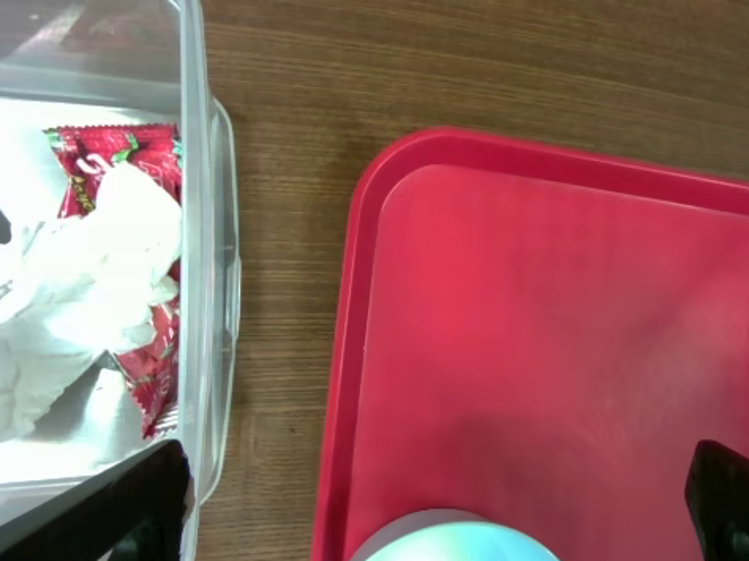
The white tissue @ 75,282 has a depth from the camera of nineteen centimetres.
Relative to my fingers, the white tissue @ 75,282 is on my left.
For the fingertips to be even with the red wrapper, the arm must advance fourteen centimetres.
